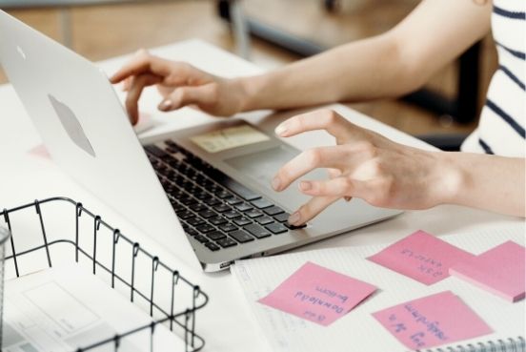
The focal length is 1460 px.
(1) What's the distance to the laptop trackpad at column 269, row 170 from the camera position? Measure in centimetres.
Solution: The laptop trackpad at column 269, row 170 sits about 153.3 centimetres away.
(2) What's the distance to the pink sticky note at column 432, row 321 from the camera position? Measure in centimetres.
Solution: The pink sticky note at column 432, row 321 sits about 126.1 centimetres away.
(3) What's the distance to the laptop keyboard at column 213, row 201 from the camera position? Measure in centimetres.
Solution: The laptop keyboard at column 213, row 201 sits about 144.3 centimetres away.
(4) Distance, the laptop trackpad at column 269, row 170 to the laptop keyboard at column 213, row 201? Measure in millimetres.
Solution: About 110 millimetres apart.
